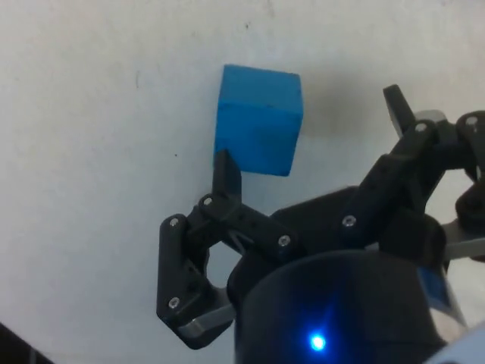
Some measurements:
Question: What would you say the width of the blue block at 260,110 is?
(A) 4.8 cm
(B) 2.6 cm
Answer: (A)

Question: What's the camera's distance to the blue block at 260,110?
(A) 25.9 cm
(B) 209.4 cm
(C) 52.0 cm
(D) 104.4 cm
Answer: (A)

